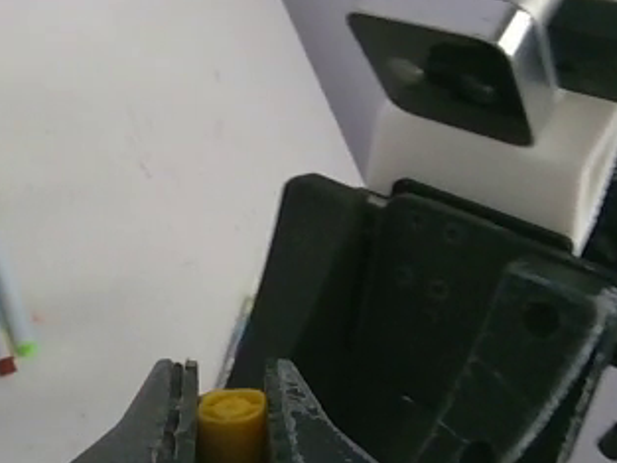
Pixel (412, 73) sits 6.8 in from the camera.
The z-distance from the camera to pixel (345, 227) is 7.5 in.
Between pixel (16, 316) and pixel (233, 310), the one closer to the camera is pixel (16, 316).
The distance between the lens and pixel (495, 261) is 7.1 in.
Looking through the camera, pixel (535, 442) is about 6.9 in away.
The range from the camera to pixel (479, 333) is 6.8 in.
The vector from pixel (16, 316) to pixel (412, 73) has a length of 10.7 in.
